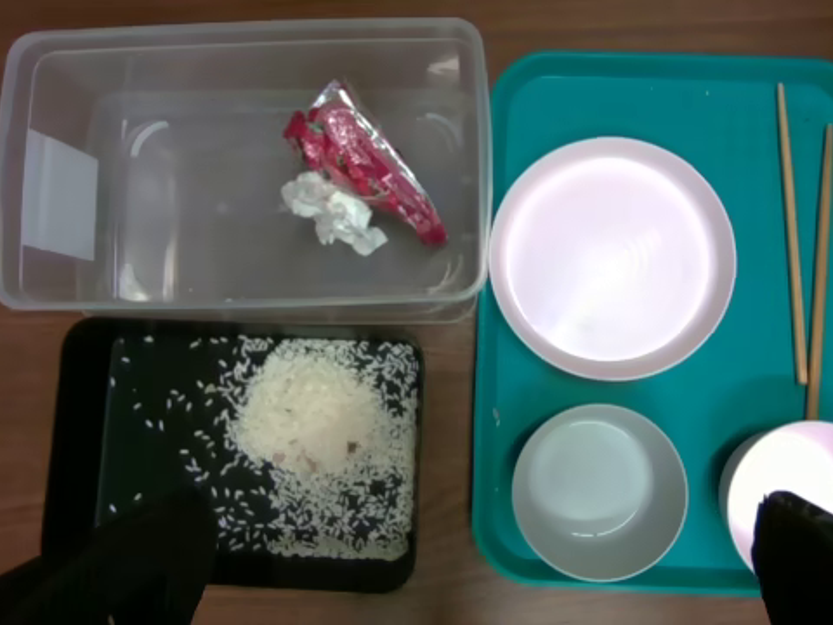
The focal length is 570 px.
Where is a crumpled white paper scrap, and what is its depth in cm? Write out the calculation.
Pixel: (334, 212)
Endpoints: (298, 176), (371, 252)
Size in the image = √((371 − 298)² + (252 − 176)²) = 105 px
Actual size ≈ 7.6 cm
Distance = focal length × actual size / size in the image = 570 × 7.6 / 105 = 41.3 cm
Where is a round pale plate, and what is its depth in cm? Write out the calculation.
Pixel: (613, 257)
Endpoints: (613, 138), (613, 381)
Size in the image = 381 − 138 = 243 px
Actual size ≈ 18.5 cm
Distance = focal length × actual size / size in the image = 570 × 18.5 / 243 = 43.4 cm
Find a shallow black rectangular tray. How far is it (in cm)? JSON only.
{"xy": [89, 400], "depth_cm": 42.7}
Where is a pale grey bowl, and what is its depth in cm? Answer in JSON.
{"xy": [599, 492], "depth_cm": 42.5}
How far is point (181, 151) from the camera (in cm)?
45.8
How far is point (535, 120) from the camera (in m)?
0.46
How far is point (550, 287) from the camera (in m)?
0.44
